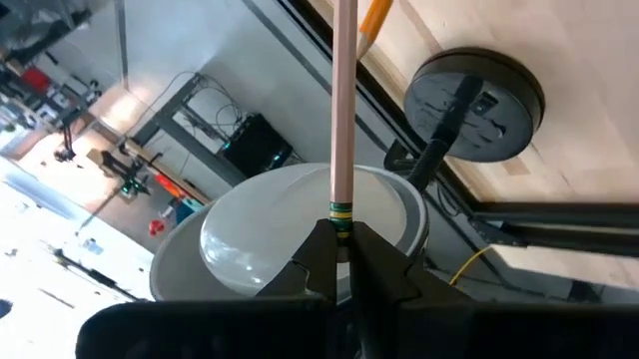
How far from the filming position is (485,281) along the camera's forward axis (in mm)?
2710

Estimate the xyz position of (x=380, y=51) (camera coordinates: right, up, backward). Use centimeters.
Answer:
(6.3, 13.9, -34.2)

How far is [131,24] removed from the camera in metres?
2.694

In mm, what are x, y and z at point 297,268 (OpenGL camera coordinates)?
(-5, -19, -70)

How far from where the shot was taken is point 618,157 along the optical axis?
0.283 meters

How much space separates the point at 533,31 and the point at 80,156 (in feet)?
13.422

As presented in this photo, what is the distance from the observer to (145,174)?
3.104 metres

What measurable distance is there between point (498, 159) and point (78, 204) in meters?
4.004

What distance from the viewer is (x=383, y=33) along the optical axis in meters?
0.321

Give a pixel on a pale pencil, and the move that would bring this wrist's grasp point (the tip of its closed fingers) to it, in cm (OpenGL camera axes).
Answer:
(343, 100), offset (-0.4, 4.3, 1.5)

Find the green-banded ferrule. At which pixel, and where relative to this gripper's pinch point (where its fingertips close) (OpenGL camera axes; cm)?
[340,211], offset (-0.4, 1.0, 1.0)

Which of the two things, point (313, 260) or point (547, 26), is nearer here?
point (313, 260)

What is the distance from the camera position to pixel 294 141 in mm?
2727

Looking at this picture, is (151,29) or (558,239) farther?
(151,29)

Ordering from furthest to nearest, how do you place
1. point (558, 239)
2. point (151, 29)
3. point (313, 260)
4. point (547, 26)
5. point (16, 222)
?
1. point (16, 222)
2. point (151, 29)
3. point (558, 239)
4. point (547, 26)
5. point (313, 260)

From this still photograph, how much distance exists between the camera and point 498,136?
0.995 feet

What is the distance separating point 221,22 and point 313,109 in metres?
0.756

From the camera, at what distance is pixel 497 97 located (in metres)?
0.271

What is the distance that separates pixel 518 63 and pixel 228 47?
84.40 inches
